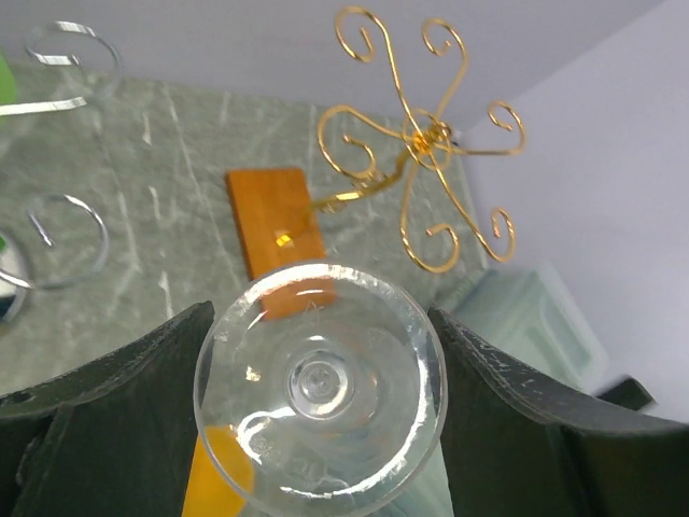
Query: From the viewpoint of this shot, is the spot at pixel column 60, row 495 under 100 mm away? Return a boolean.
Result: true
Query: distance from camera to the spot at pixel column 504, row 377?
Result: Depth: 9.0 cm.
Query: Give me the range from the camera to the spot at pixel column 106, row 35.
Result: It's roughly 55.1 cm from the lens.
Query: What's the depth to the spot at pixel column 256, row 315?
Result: About 13.1 cm.
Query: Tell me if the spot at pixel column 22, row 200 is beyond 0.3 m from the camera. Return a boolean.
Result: true
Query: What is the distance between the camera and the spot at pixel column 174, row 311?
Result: 56.7 cm from the camera.
